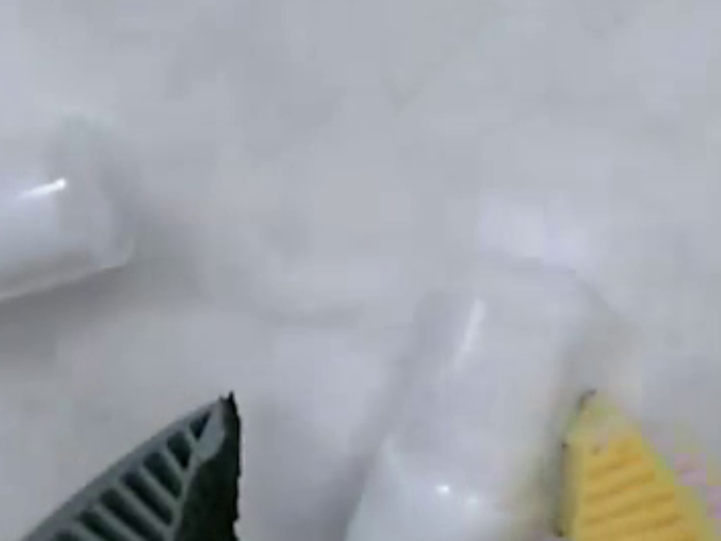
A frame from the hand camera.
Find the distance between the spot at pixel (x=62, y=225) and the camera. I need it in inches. 4.9
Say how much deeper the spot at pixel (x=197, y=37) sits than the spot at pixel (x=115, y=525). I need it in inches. 0.8
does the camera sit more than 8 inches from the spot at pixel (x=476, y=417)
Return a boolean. False
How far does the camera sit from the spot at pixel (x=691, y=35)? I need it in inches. 4.6
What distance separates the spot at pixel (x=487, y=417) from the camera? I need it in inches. 5.0
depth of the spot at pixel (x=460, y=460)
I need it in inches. 5.0
